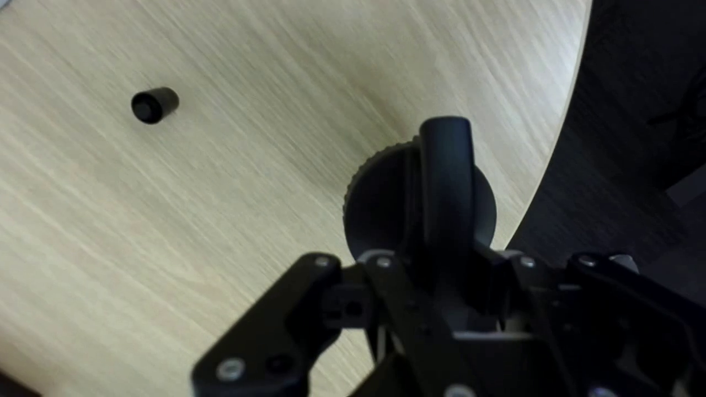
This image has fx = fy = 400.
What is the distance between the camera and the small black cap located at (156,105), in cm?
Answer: The camera is 22.6 cm from the small black cap located at (156,105).
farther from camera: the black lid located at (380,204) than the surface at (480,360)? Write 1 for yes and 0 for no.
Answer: 1
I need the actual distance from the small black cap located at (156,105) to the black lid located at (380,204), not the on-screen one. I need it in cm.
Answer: About 14.1 cm, straight-line.
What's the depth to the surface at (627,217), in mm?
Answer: The surface at (627,217) sits about 1118 mm away.
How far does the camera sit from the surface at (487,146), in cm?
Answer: Roughly 25.2 cm.
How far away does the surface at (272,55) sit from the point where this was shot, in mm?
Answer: Maybe 235 mm.
